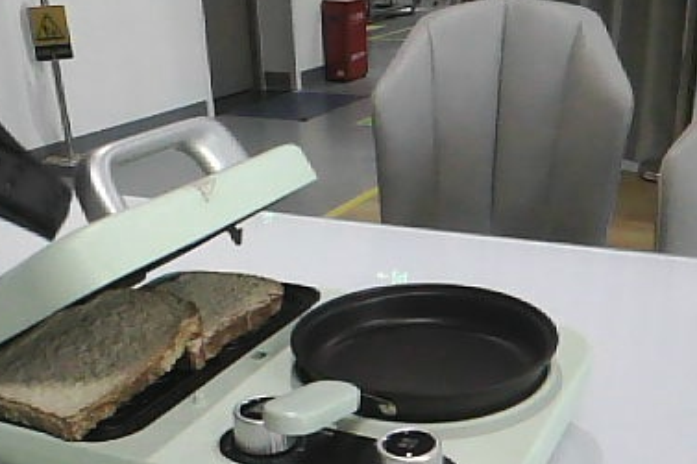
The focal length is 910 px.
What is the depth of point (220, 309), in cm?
62.1
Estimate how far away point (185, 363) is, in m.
0.572
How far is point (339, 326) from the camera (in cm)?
61.0
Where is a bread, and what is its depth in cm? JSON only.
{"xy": [80, 365], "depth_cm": 54.0}
